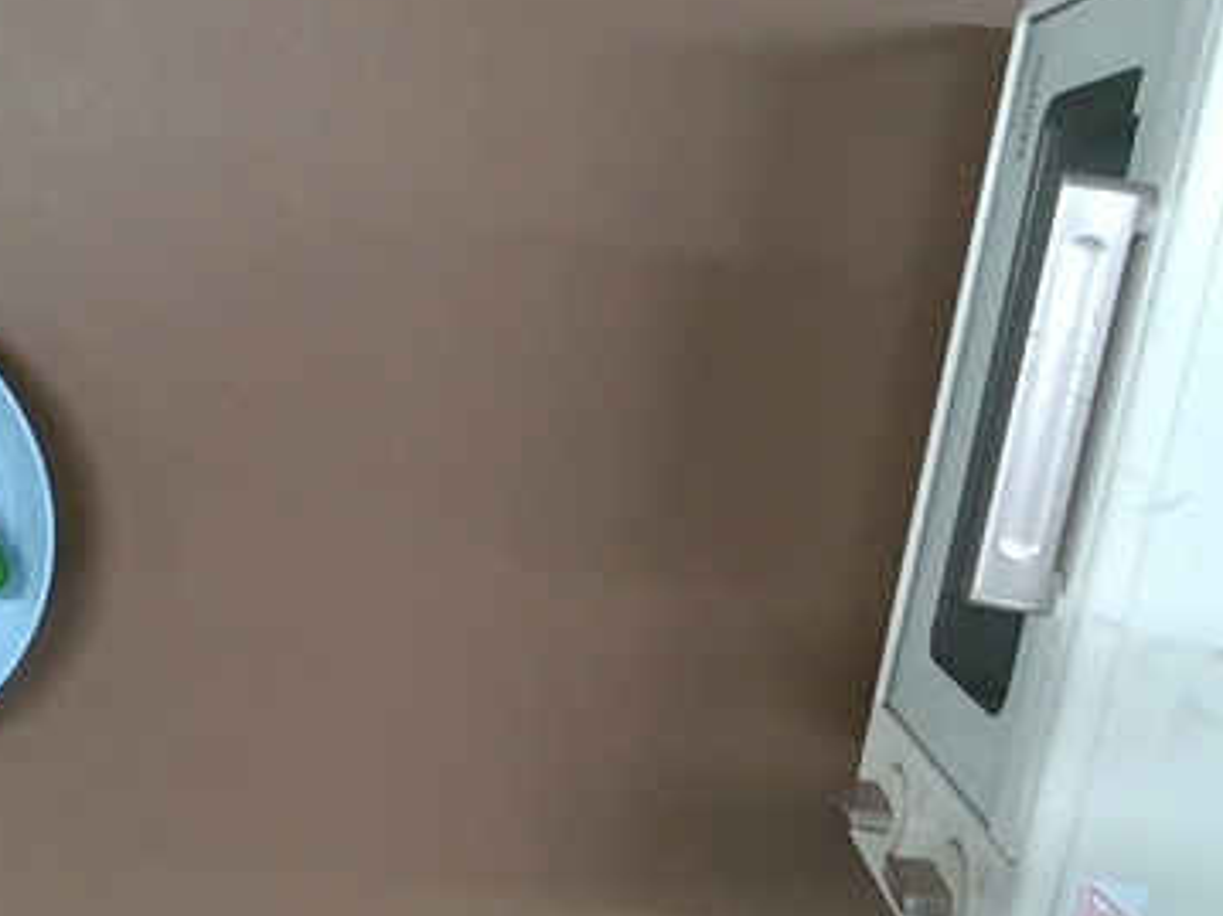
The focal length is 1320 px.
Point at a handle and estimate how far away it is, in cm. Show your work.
Location: (1102, 216)
Endpoints: (1006, 607), (1108, 183)
Size in pixels = sqrt((1108 - 1006)^2 + (607 - 183)^2) = 436 px
Real size ≈ 13.2 cm
Depth = focal length * real size / size in pixels = 1320 * 13.2 / 436 = 40.0 cm
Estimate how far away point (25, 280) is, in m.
0.593
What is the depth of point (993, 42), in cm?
56.3
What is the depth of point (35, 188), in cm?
58.7
